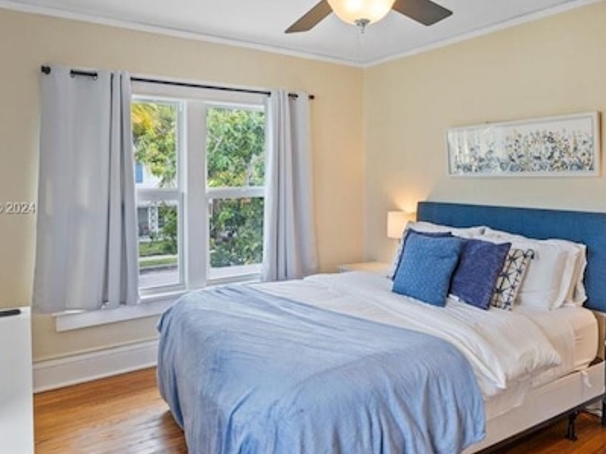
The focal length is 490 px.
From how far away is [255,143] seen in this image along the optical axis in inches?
169

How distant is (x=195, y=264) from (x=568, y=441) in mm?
2840

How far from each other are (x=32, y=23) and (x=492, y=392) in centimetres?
351

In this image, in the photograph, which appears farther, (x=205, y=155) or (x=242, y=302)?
(x=205, y=155)

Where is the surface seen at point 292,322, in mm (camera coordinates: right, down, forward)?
(-47, 463, 2416)

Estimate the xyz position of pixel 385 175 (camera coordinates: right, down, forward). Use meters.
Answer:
(0.78, -0.49, 4.57)

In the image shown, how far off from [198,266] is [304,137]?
1.44 m

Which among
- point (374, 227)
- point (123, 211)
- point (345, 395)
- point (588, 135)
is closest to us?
point (345, 395)

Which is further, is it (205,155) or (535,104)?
(205,155)

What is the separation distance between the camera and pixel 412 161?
425 cm

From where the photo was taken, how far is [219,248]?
421cm

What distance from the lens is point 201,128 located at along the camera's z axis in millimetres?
3972

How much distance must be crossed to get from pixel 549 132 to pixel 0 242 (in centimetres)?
367

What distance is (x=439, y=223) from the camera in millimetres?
3858

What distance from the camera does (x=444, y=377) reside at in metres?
2.00

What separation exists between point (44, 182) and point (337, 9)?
2364mm

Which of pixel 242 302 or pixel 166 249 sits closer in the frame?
pixel 242 302

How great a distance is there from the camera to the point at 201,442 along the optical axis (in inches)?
82.4

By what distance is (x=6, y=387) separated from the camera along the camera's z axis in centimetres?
165

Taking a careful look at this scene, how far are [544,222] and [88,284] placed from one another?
10.2ft

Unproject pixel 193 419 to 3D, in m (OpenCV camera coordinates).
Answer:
(-0.46, 0.82, 2.16)

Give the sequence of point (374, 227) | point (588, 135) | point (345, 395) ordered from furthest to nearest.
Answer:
point (374, 227)
point (588, 135)
point (345, 395)

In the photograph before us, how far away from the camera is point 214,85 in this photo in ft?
13.0
